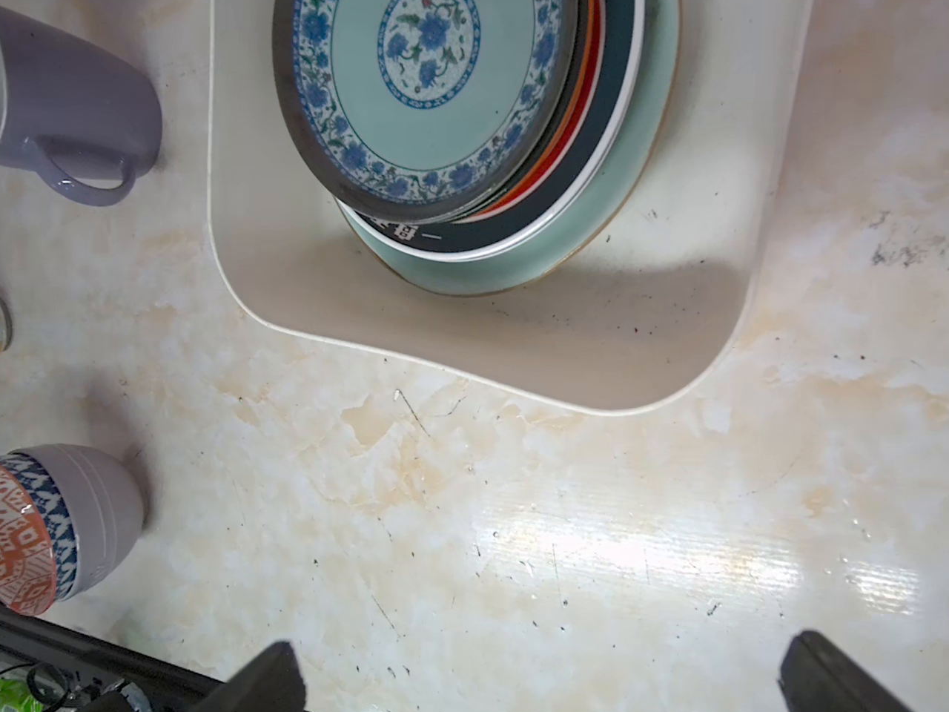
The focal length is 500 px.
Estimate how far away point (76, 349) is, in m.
0.44
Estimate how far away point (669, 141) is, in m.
0.23
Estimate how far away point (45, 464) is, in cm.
36.7
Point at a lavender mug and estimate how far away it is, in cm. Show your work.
Position in the image: (41, 105)
Endpoints: (14, 167), (68, 34)
Size in pixels = sqrt((68 - 14)^2 + (167 - 34)^2) = 144 px
Real size: about 8.7 cm
Distance = focal length * real size / size in pixels = 500 * 8.7 / 144 = 30.2 cm
